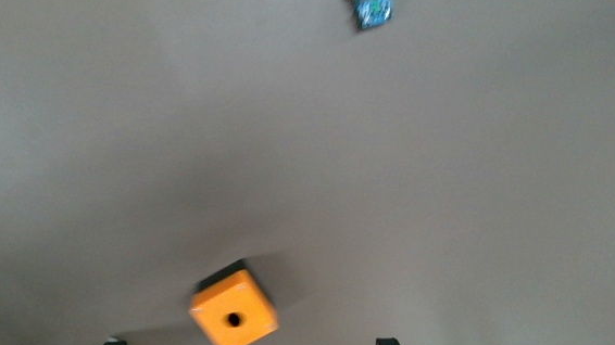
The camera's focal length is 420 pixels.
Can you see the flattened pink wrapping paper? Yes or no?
no

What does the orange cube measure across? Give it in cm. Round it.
8

